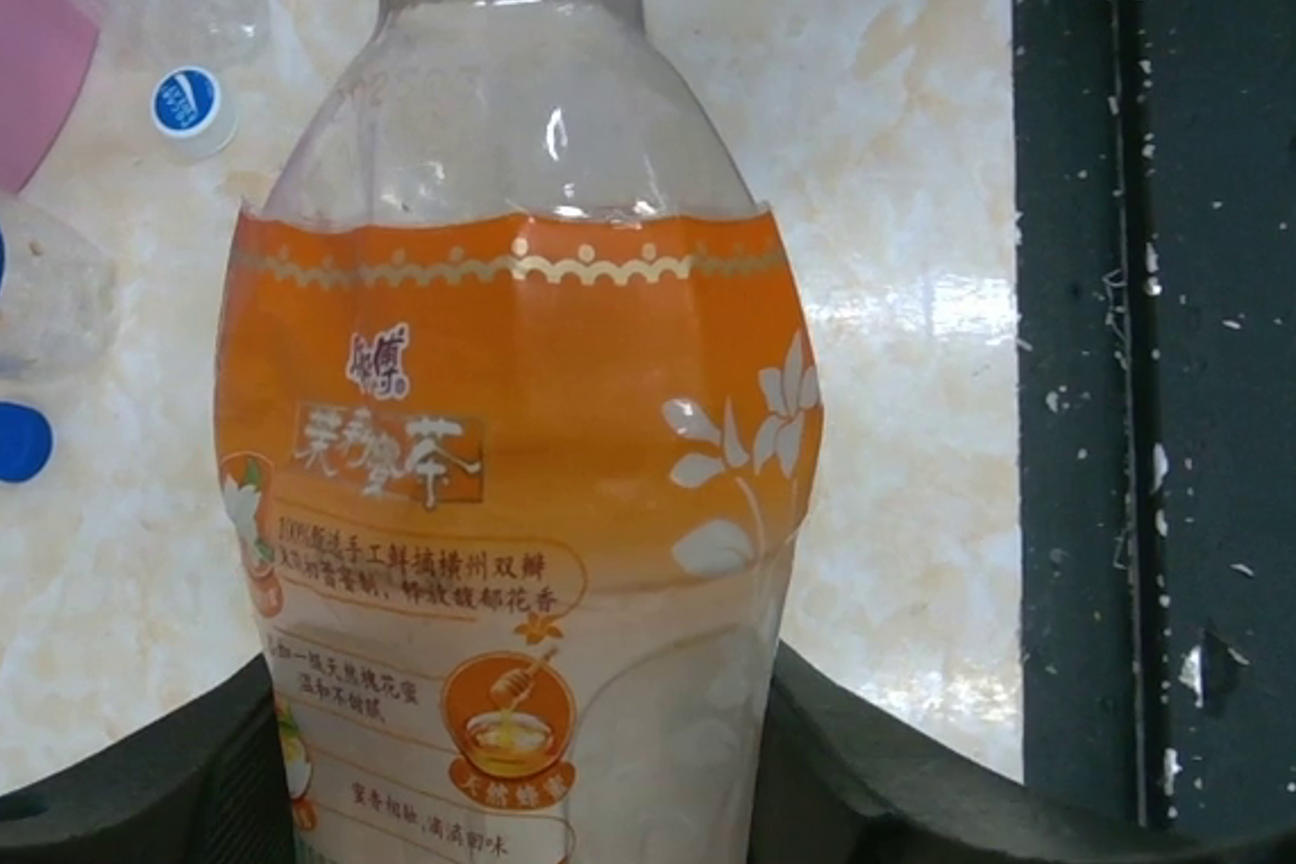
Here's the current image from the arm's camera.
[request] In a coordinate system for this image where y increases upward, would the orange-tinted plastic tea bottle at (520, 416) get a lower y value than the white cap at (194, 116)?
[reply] yes
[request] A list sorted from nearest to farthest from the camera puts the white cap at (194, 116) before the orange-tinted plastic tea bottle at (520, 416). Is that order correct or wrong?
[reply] wrong
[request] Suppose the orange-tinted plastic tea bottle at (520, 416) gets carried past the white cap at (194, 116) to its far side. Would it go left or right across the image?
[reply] left
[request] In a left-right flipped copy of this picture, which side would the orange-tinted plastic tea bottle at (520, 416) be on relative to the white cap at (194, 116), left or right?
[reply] left
